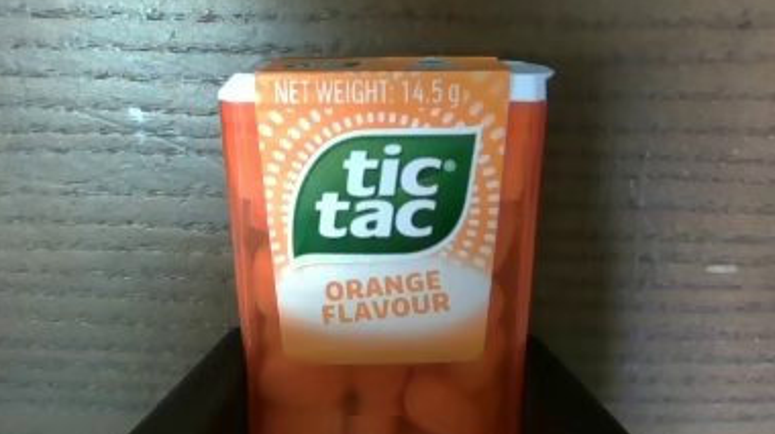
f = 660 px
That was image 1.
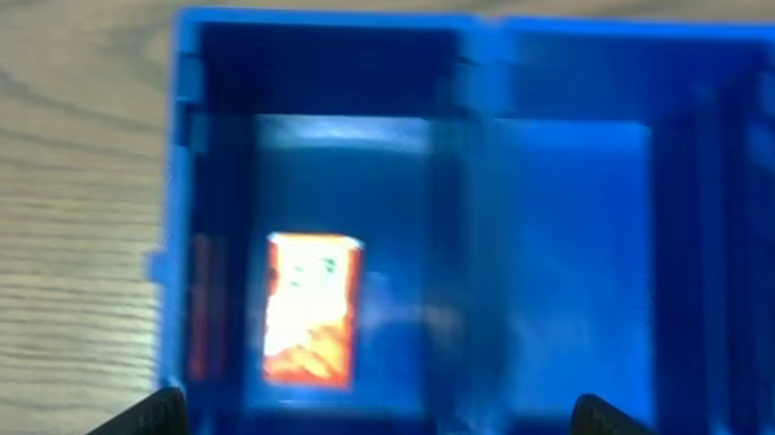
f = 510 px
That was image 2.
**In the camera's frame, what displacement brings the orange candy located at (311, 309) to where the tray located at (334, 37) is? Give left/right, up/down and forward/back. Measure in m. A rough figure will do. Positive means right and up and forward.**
[+0.01, +0.10, -0.05]

